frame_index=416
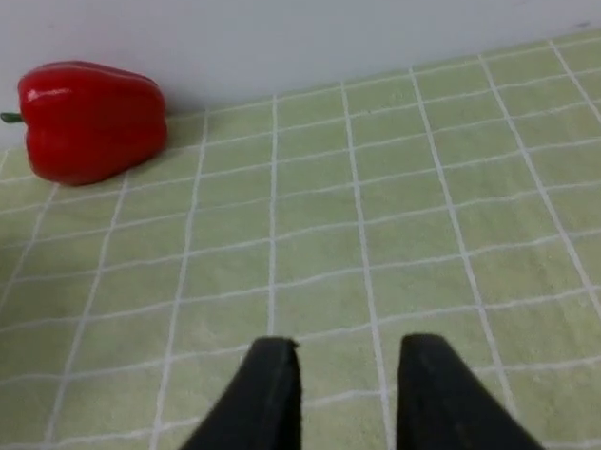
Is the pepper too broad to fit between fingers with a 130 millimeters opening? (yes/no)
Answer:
No.
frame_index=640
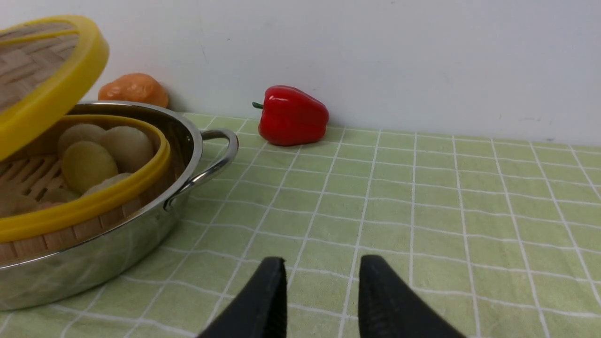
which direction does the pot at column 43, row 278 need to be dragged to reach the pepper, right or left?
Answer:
Right.
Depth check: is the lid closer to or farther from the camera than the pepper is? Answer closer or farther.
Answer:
Closer.
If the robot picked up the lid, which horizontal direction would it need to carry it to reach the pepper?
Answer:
Right.
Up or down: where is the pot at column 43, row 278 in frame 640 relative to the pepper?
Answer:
Down.
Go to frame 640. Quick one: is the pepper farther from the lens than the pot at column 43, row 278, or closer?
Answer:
Farther.
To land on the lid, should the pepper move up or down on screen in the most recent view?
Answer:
Up.
